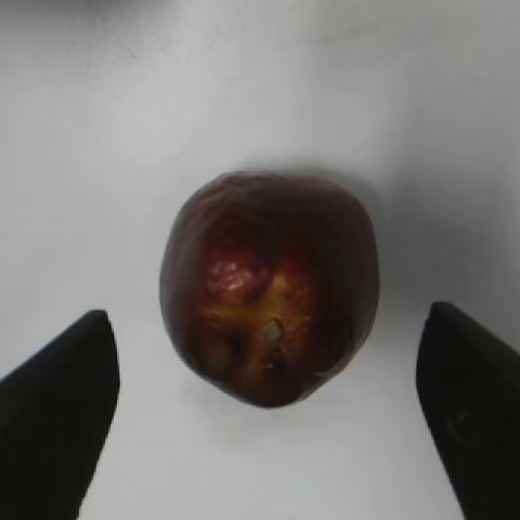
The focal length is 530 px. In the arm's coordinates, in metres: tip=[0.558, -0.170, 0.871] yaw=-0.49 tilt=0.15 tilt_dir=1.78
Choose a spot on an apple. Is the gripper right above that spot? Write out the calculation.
Apple: at (269, 273)
Spot straight below the gripper: (272, 339)
Offset right in the image ≈ -0.001 m
Offset up in the image ≈ 0.017 m
Image right, in the arm's axes = (cos(yaw), sin(yaw)) = (cos(-0.49), sin(-0.49)) = (0.882, -0.471)
Image up, in the arm's axes = (-sin(yaw), cos(yaw)) = (0.471, 0.882)
Move = offset right × image right + offset up × image up = -0.001 × (0.882, -0.471) + 0.017 × (0.471, 0.882) = (0.007, 0.015) m
New position = tip + move = (0.558, -0.170) + (0.007, 0.015) = (0.565, -0.155) m
Distance to move = √(0.007² + 0.015²) = 0.017 m
Lined up (within 0.02 m)? 0.017 < 0.02, so yes
